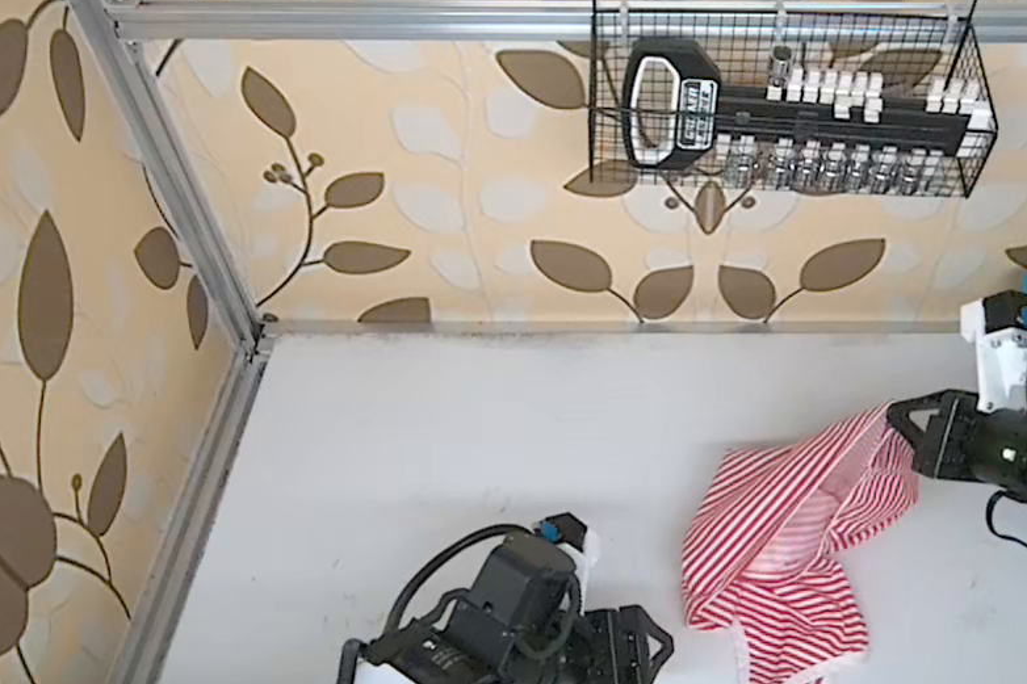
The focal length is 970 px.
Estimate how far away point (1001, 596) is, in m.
0.981
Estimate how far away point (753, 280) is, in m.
1.211
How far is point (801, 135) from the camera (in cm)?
86.0
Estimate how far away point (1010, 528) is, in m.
0.718
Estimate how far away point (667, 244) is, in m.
1.162
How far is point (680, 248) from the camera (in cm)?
116.8
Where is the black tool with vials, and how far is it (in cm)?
(795, 121), 85.1 cm
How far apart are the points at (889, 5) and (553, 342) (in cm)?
54.9
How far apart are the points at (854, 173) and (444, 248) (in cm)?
52.2
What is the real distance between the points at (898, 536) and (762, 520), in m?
0.194
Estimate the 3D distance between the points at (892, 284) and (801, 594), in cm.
46.5
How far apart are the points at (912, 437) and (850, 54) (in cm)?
41.2
